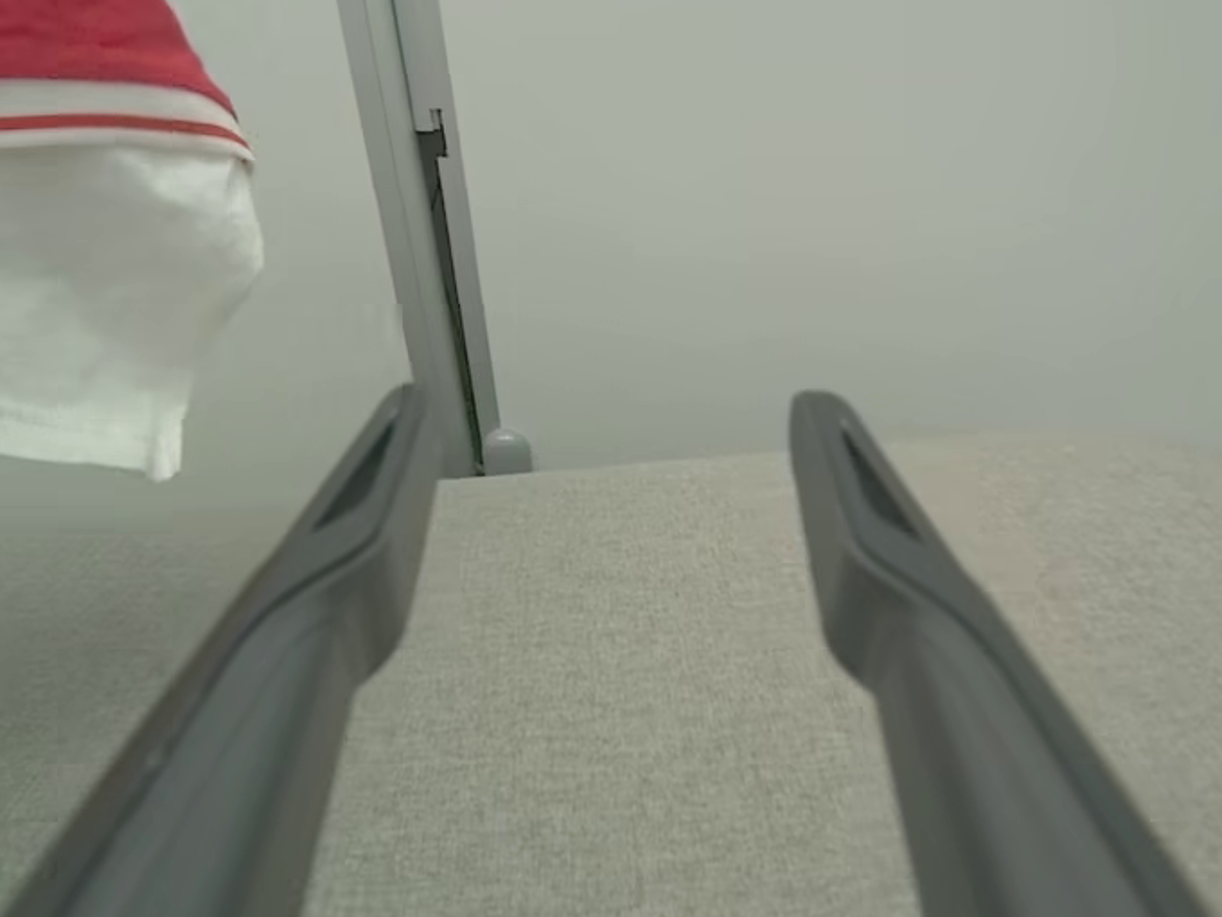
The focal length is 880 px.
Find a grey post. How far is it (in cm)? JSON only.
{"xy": [390, 89], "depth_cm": 61.1}
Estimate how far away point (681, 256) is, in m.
0.655
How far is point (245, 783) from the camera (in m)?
0.060
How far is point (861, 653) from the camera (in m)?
0.082
